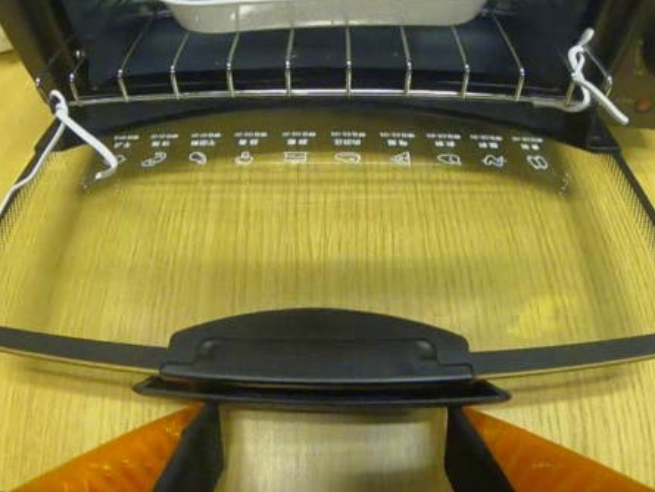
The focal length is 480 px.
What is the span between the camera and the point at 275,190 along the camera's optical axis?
0.649 feet

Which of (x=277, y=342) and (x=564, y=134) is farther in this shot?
(x=564, y=134)

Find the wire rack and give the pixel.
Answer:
[317,65]

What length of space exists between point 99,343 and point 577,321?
16.8 cm

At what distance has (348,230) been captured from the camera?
0.618 feet

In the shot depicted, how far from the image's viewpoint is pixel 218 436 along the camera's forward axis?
0.141 metres

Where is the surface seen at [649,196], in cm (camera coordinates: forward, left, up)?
(20.0, -15.9, 2.7)

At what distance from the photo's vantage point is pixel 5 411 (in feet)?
0.487

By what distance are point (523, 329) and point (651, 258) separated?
2.22 inches

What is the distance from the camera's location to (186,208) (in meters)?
0.193

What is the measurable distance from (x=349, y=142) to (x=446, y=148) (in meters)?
0.044

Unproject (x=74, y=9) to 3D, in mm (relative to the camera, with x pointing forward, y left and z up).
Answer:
(172, 116, 121)

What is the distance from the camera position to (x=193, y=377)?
121 mm

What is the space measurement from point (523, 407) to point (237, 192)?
0.147 meters

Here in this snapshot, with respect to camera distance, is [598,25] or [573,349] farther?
[598,25]

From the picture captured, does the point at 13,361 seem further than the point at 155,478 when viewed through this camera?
Yes

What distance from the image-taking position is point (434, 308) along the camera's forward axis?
0.172 metres

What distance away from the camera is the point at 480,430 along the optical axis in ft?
0.406
